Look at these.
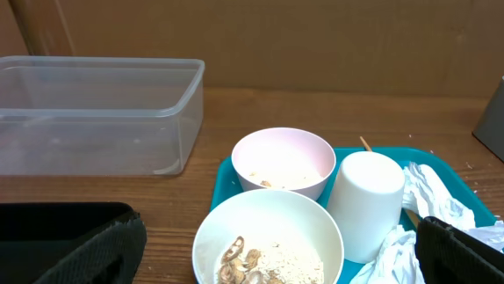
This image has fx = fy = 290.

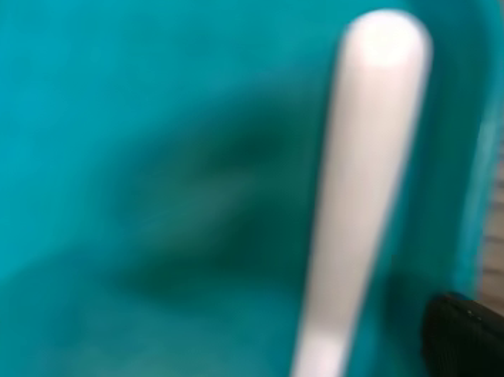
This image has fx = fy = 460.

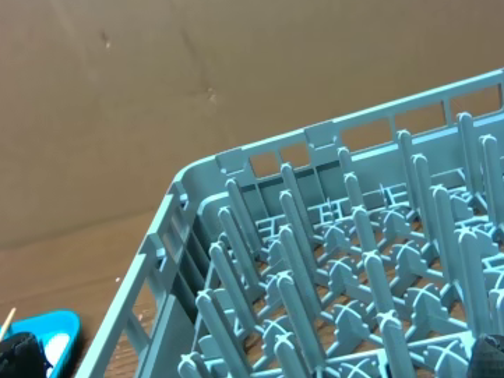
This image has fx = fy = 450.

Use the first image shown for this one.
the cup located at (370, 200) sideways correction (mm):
74 right
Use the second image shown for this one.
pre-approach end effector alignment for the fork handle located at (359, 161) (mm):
39 right; 18 up
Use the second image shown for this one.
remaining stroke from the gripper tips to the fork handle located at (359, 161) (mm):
34
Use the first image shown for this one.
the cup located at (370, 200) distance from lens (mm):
234
